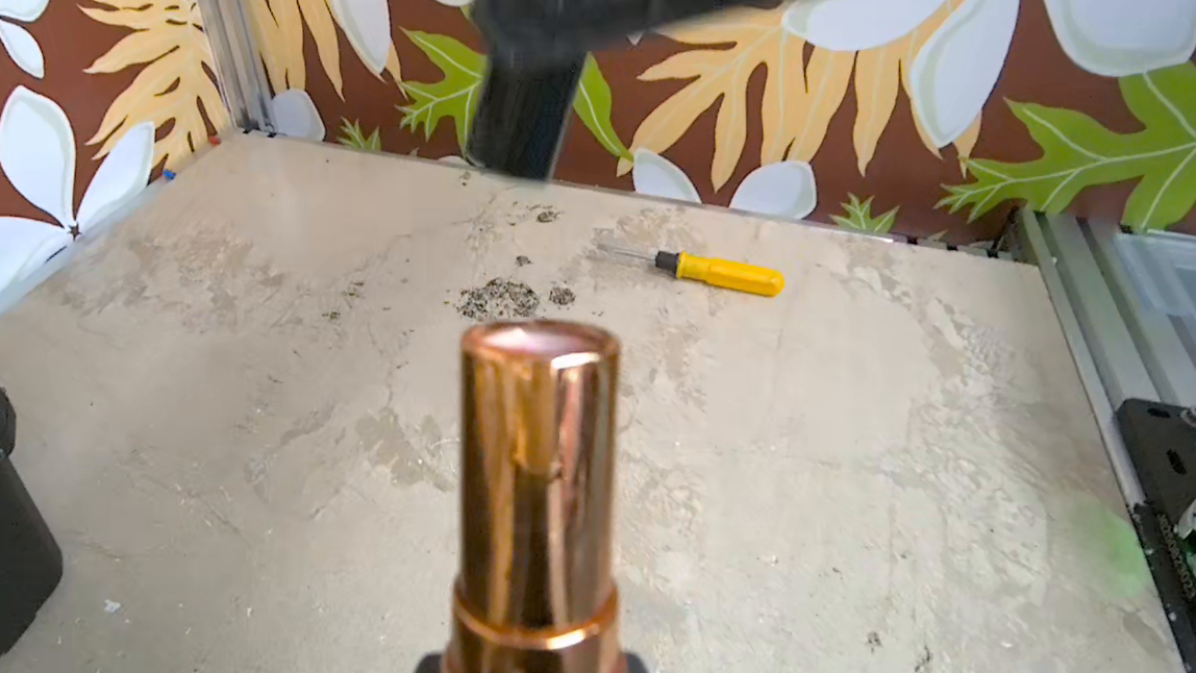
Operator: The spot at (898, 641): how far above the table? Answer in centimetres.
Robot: Approx. 0.0 cm.
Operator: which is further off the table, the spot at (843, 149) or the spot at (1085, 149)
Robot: The spot at (1085, 149).
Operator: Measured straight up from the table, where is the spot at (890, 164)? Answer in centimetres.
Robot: Approx. 2.6 cm.
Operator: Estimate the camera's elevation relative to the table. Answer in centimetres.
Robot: Approx. 31.7 cm.
